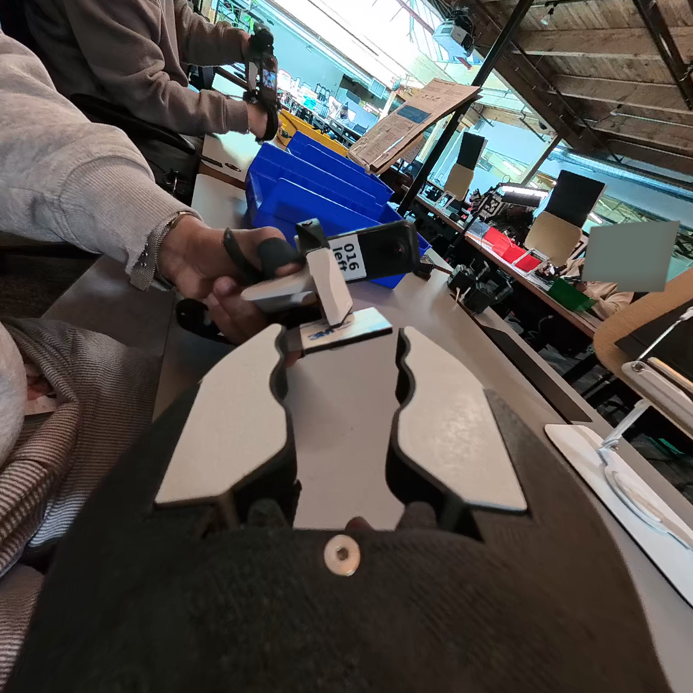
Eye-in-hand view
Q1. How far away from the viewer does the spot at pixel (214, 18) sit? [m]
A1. 4.481 m.

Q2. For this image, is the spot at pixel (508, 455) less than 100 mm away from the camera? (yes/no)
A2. Yes.

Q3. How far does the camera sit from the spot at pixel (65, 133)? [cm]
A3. 22.4 cm.

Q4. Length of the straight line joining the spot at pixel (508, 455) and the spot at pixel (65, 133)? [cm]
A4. 34.3 cm.

